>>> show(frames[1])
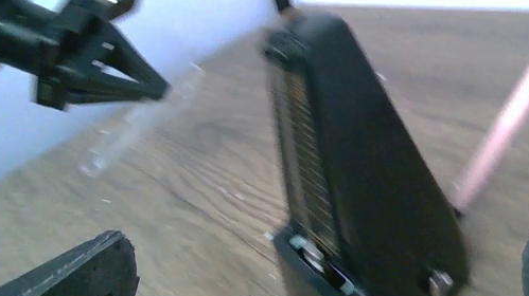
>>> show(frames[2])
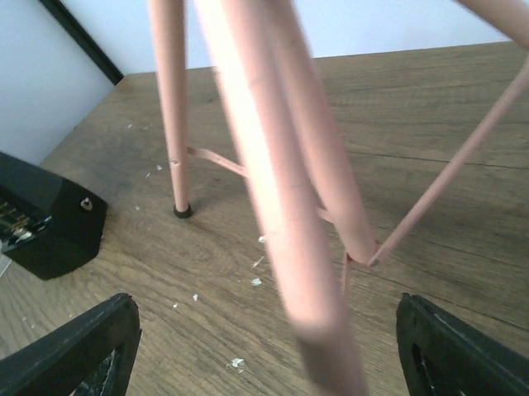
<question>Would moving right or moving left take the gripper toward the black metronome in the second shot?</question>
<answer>Left</answer>
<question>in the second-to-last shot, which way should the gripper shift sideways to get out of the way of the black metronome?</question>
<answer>Left</answer>
